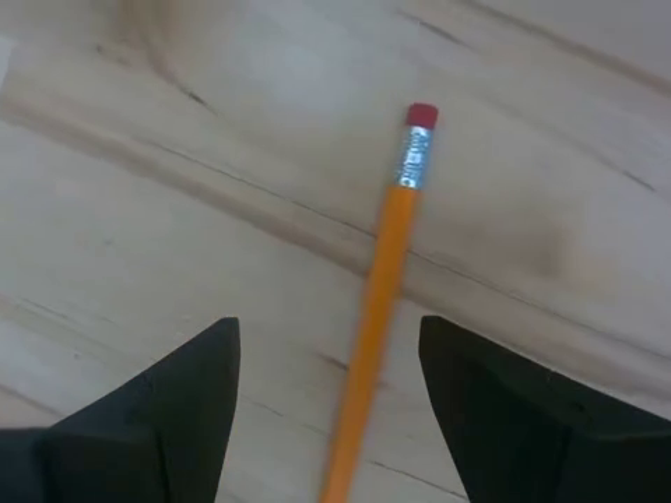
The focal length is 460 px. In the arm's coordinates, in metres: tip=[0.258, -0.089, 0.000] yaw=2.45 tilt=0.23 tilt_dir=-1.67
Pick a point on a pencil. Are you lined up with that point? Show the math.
Pencil: pixel (376, 295)
Going straight down, the gripper lands at: (331, 313)
Gap right in the picture ≈ 0.012 m
Gap up in the picture ≈ 0.006 m
Picture right, in the arm's axes = (cos(yaw), sin(yaw)) = (cos(2.45), sin(2.45)) = (-0.770, 0.638)
Picture up, in the arm's axes = (-sin(yaw), cos(yaw)) = (-0.638, -0.770)
Move = gap right × picture right + gap up × picture up = 0.012 × (-0.770, 0.638) + 0.006 × (-0.638, -0.770) = (-0.013, 0.003) m
Target = tip + move = (0.258, -0.089) + (-0.013, 0.003) = (0.245, -0.086) m
Length of the move = √((-0.013)² + 0.003²) = 0.013 m
Lined up (within 0.02 m)? 0.013 < 0.02, so yes
